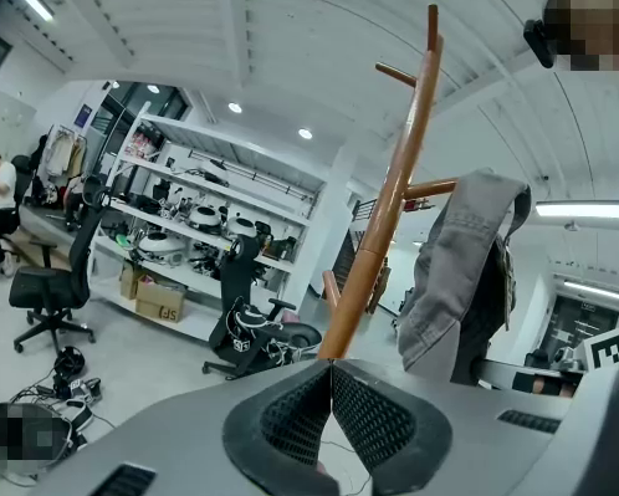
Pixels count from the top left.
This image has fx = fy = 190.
How far is the stand at [385, 221] from where the picture was taken? Answer in a sentence. I'd say 0.20 m.
How far is the hanging cap at [460, 264] from where the picture was taken? Answer in a sentence. I'd say 0.12 m.
How far is the point at [198, 352] from where the picture was taken? Answer in a sentence. I'd say 1.46 m.
How far is the point at [382, 164] from where the picture was taken? Answer in a sentence. I'd say 2.37 m.
How far is the point at [223, 180] from where the picture was taken? Answer in a sentence. I'd say 1.62 m.
